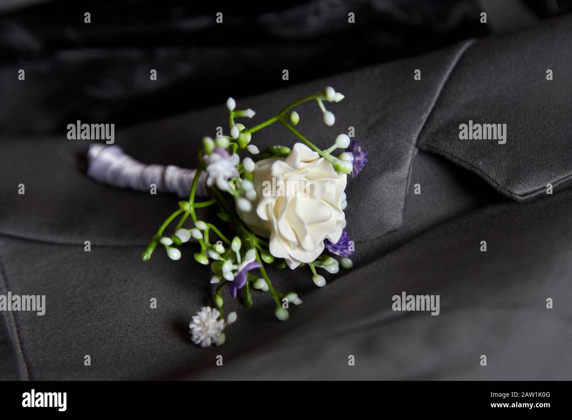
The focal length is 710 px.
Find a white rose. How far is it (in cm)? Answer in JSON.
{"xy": [297, 204], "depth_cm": 22.1}
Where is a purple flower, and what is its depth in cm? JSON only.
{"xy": [242, 276], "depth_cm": 23.1}
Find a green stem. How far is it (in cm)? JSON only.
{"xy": [286, 110], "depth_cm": 24.1}
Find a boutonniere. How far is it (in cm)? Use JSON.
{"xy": [263, 212], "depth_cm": 22.1}
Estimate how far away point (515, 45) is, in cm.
29.2
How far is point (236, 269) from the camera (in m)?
0.234
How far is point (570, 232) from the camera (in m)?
0.222
